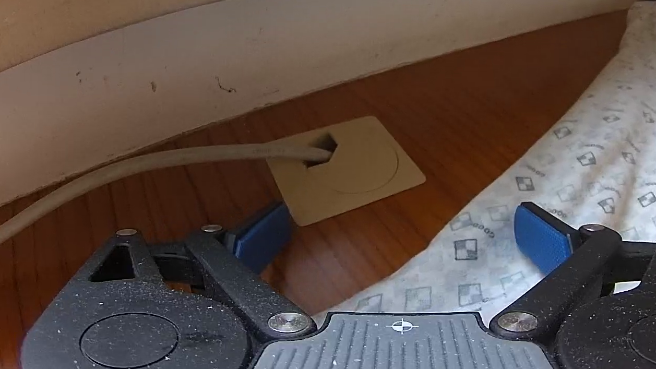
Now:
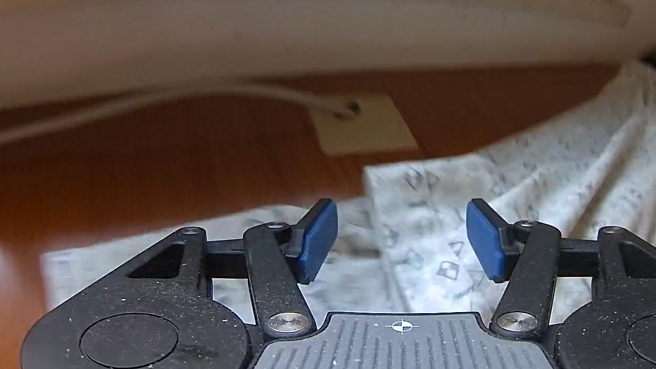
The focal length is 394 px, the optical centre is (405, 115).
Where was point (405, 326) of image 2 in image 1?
on the gripper
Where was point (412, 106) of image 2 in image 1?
[405, 119]
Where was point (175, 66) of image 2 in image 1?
[86, 142]
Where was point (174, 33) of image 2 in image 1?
[70, 102]
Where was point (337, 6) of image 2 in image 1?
[274, 9]
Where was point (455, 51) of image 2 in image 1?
[444, 32]
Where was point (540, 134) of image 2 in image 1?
[577, 118]
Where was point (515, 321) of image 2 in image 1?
on the gripper
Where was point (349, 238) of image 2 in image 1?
out of view
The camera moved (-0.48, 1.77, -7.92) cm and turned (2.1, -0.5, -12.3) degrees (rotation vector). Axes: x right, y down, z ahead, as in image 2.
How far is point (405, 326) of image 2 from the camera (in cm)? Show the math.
Same point in image 1: it moves with the camera, so can't triangulate
Depth ≈ 6.1 cm
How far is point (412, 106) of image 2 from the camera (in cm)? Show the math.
Same point in image 1: (405, 119)
Lens distortion: small
Without the rotation = (405, 119) rotated by (-2.1, 0.5, 12.3) degrees = (406, 134)
Parallax in y = 134 - 106 = 28 px
Pixels from centre = 134 - 115 = 19 px
Depth = (focal length * move down - pixels from centre * move ahead) / parallax = (394 * 1.77 - 19 * (-7.92)) / 28 = (697.38 - (-150.48)) / 28 = 847.86 / 28 = 30.3 cm
